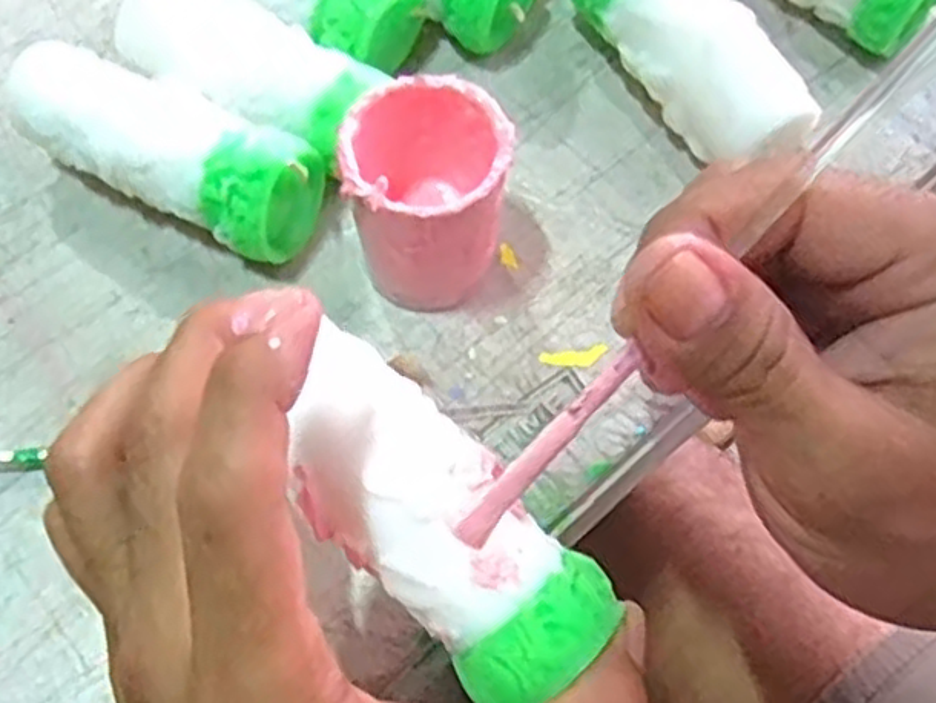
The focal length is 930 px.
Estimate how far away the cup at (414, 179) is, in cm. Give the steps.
Edges: (424, 75), (424, 312)
Actual span ≈ 7.5 cm
Apparent span = 312 - 75 = 237 px
Distance = focal length · actual span / apparent span = 930 · 7.5 / 237 = 29.4 cm
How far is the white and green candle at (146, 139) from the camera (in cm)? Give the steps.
Edges: (11, 68), (318, 221)
Actual span ≈ 11.9 cm
Apparent span = √((318 - 11)² + (221 - 68)²) = 343 px
Distance = focal length · actual span / apparent span = 930 · 11.9 / 343 = 32.3 cm
